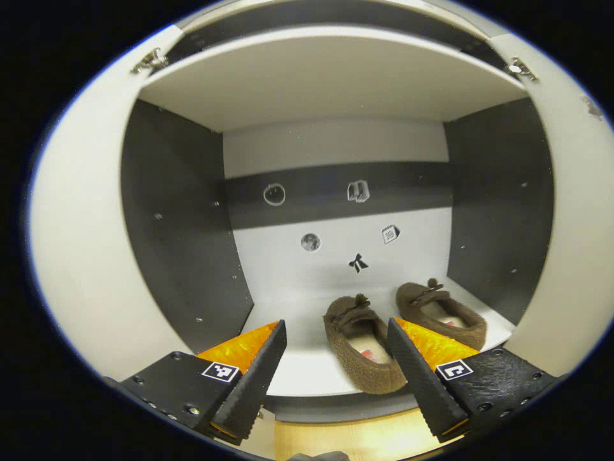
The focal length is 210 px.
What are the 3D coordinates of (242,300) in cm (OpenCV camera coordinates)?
(-14.3, 16.7, 40.0)

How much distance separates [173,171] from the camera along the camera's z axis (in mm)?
220

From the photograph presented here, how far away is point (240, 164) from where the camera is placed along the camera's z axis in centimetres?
38.8

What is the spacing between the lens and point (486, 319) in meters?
0.237

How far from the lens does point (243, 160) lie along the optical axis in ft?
1.265

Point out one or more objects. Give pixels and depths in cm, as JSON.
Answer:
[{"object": "cabinet shelf", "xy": [311, 378], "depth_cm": 22.5}]

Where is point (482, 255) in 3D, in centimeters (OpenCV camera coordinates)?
(35.0, 5.6, 29.7)

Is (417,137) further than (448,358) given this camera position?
Yes

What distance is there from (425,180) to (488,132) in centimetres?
19.9

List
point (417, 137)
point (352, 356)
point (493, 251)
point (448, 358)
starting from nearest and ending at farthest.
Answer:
point (448, 358) < point (352, 356) < point (493, 251) < point (417, 137)

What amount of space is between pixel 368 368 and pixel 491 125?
467 millimetres

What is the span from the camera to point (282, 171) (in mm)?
391

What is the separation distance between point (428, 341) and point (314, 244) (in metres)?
0.342

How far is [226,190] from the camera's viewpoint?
398mm

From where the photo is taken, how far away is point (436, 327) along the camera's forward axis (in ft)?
0.688

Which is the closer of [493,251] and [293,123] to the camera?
[493,251]

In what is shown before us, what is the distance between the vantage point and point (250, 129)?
0.370 m

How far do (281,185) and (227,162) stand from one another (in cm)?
13.1
